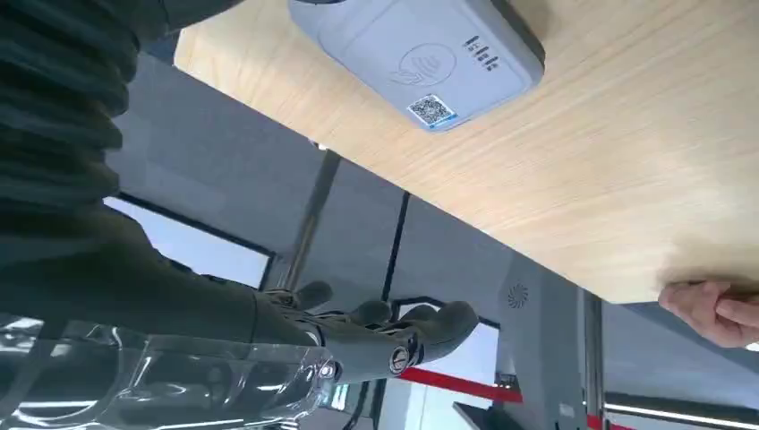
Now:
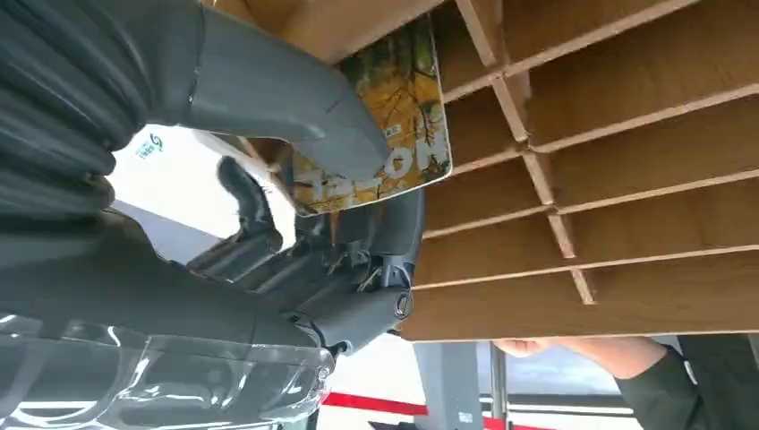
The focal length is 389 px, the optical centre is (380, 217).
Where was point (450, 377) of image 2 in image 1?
[550, 365]
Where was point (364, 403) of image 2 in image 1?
[451, 384]
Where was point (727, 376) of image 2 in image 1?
out of view
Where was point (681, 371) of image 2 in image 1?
out of view
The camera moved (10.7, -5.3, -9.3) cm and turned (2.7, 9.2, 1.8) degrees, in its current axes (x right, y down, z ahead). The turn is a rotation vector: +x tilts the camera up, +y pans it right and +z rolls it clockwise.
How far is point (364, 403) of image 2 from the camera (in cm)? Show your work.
In image 1: (451, 384)
Lens distortion: small
Without the rotation = (451, 384) rotated by (-2.7, -9.2, -1.8) degrees = (394, 402)
Parallax in x = 394 - 364 = 30 px
Pixels from centre = 394 - 380 = 14 px
Depth = (focal length * move right - pixels from centre * move ahead) / parallax = (389 * 10.7 - 14 * (-9.3)) / 30 = (4162.3 - (-130.2)) / 30 = 4292.5 / 30 = 143.1 cm
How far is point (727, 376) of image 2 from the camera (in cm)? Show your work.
In image 1: out of view, so can't triangulate
Depth by eye ~ 57.7 cm
